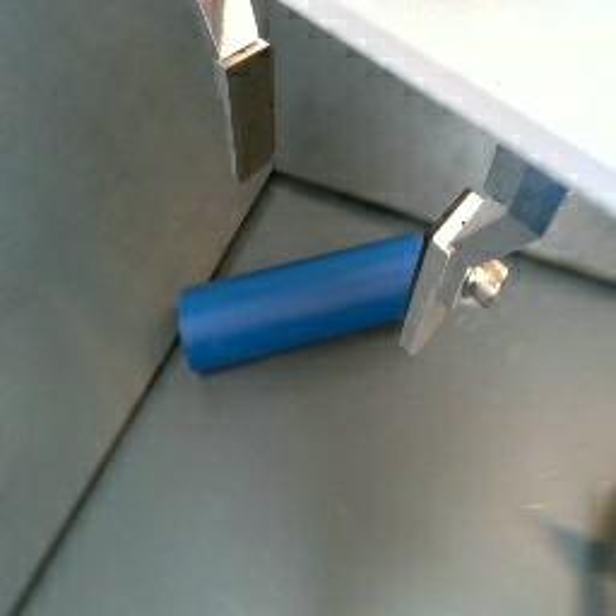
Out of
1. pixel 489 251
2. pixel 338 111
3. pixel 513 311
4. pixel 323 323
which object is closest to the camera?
pixel 489 251

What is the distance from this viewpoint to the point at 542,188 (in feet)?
0.288

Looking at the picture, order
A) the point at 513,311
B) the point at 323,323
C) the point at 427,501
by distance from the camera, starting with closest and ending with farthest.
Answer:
the point at 427,501 → the point at 323,323 → the point at 513,311

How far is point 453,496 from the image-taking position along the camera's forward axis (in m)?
0.202

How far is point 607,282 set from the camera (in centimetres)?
25.3

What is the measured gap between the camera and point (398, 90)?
0.941 ft

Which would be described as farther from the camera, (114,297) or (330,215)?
(330,215)

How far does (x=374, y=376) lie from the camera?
239mm

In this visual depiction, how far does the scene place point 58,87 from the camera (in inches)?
8.63

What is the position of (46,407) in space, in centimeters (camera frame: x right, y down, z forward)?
(-13.6, 3.9, 20.0)

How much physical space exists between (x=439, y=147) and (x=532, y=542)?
0.202 metres

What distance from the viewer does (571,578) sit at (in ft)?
0.597

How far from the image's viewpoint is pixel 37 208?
20.6 cm

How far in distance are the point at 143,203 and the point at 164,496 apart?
0.139m

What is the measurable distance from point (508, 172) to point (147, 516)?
0.208 m

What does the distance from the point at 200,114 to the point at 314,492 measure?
21.7 cm

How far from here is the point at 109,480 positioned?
21.5 centimetres

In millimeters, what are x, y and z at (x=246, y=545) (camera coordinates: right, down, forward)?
(-28, 92, 196)

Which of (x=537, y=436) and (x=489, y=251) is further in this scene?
(x=537, y=436)

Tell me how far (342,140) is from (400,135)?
0.046 m

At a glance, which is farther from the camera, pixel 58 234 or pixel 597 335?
pixel 597 335

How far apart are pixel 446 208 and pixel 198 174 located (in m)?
0.186

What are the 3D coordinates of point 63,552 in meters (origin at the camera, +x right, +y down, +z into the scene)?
(-0.126, 0.097, 0.199)
